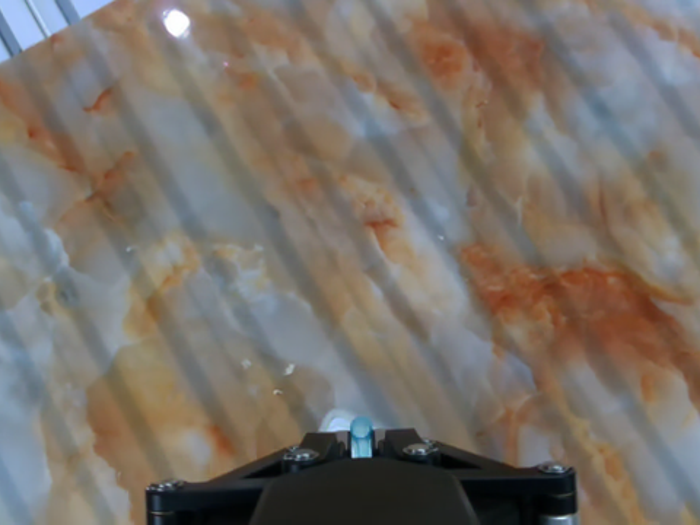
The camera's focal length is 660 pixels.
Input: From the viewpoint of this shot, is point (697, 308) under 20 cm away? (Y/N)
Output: N
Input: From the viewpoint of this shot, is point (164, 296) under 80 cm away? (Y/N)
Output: Y
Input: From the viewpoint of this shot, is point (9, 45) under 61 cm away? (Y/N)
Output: Y
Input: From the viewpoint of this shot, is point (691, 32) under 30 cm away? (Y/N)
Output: N
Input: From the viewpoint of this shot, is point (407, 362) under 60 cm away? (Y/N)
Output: Y
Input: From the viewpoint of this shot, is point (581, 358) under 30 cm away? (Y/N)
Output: N
